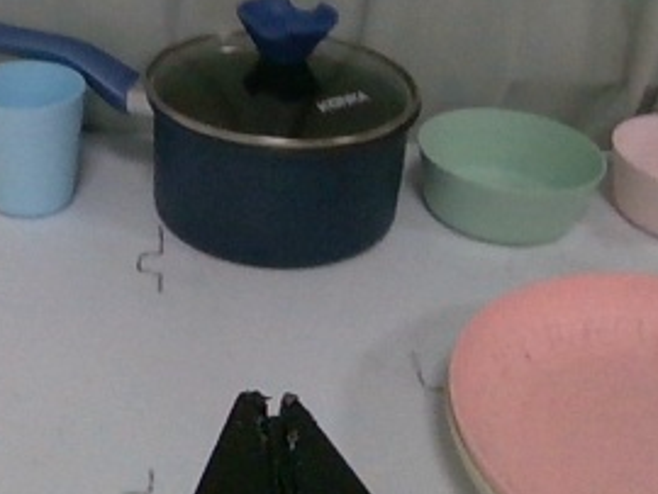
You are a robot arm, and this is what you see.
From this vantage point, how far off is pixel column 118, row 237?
602 mm.
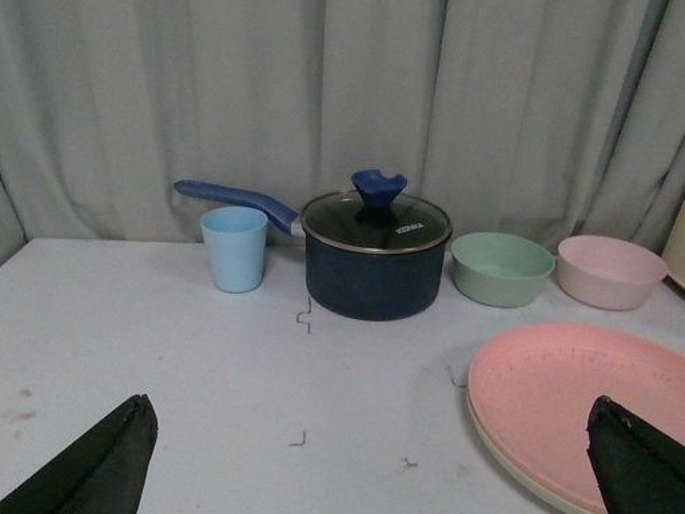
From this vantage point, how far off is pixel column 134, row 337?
538 mm.
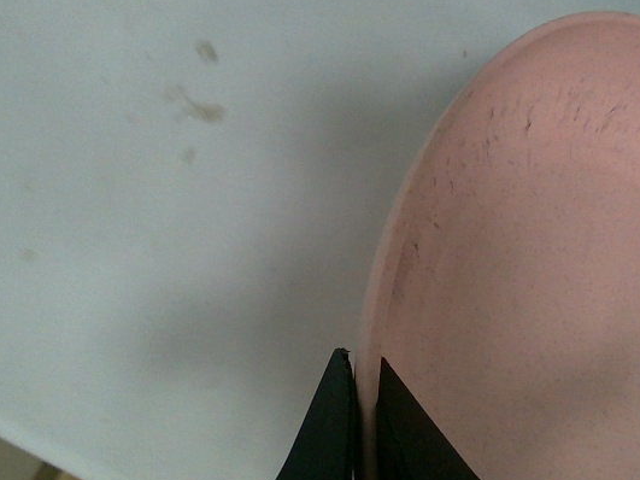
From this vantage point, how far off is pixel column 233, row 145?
212 mm.
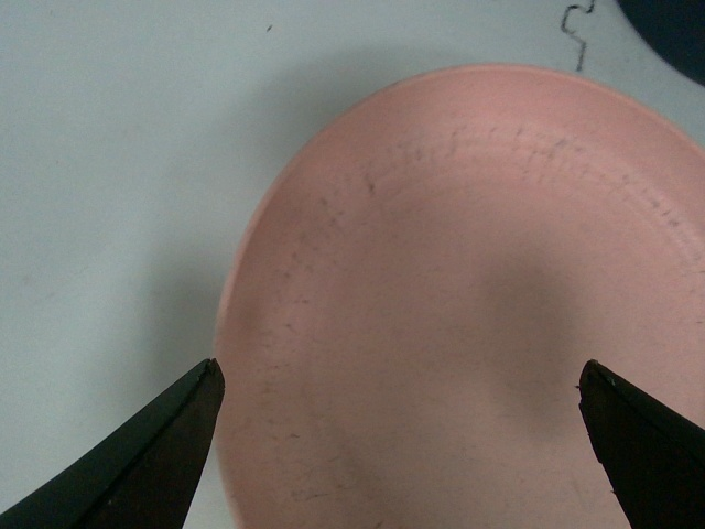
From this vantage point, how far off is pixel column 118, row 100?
175 mm.
